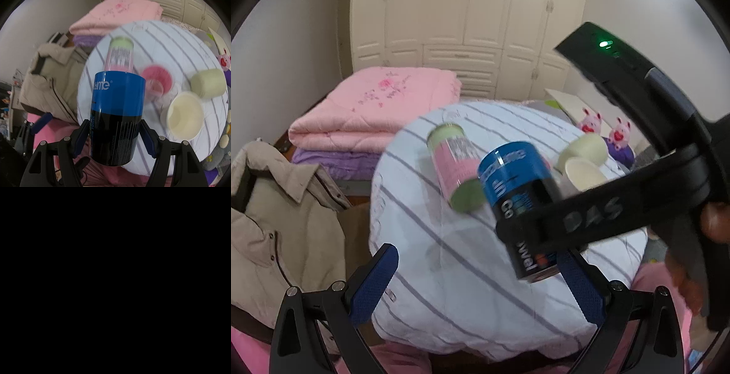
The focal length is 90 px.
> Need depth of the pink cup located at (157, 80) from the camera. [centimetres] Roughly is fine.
Maybe 19 cm.
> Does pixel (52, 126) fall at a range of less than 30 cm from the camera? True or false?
false
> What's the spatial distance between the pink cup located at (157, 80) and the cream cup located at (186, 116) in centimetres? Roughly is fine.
roughly 11 cm
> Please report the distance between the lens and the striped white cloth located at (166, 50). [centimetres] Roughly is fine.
21 cm or so.
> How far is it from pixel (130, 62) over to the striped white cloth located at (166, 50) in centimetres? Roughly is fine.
My estimate is 14 cm.
